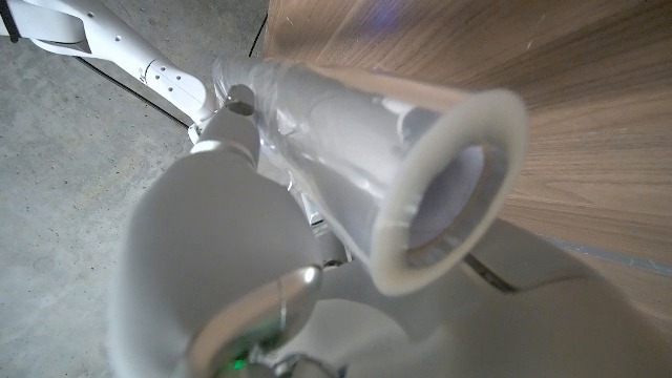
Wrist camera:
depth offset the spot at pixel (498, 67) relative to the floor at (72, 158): -49.1 centimeters
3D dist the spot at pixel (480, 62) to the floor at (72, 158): 101.8 centimeters
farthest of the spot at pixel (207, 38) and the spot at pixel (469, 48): the spot at pixel (207, 38)
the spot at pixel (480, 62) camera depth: 20.8 centimeters
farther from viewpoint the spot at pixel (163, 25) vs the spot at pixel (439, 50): the spot at pixel (163, 25)
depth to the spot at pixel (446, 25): 20.6 centimeters
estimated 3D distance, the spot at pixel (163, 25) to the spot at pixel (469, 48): 93.1 centimeters
